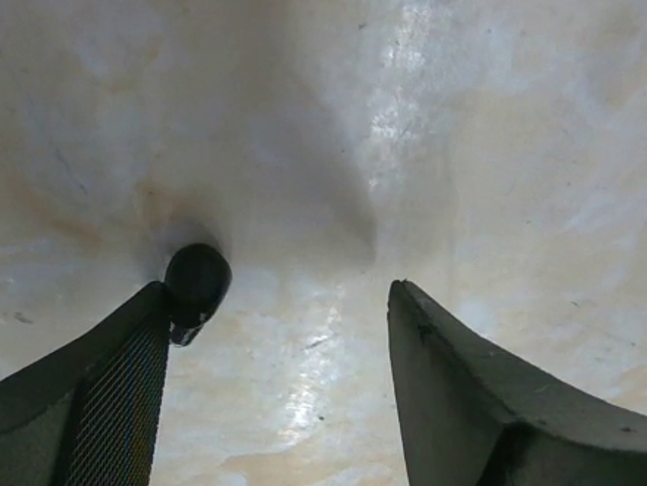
How far away does the surface at column 581, row 270 sit from the point where this was shot?
Options: 17.9 centimetres | 11.0 centimetres | 6.7 centimetres | 4.1 centimetres
-> 17.9 centimetres
Depth check: which is nearer the camera, the surface at column 136, row 383 or the surface at column 309, row 454?
Options: the surface at column 136, row 383 | the surface at column 309, row 454
-> the surface at column 136, row 383
Of the surface at column 431, row 44 and the surface at column 121, row 376, which has the smaller depth?
Options: the surface at column 121, row 376 | the surface at column 431, row 44
-> the surface at column 121, row 376
Find the depth of the surface at column 25, row 265.
Options: 13.8 centimetres | 7.0 centimetres
-> 13.8 centimetres
Say the depth of the surface at column 630, row 41.
Options: 13.7 centimetres | 7.1 centimetres
-> 13.7 centimetres
Estimate the real-world distance between the surface at column 136, row 383 and the surface at column 630, row 41.
Options: 12.2 centimetres | 5.9 centimetres
-> 12.2 centimetres
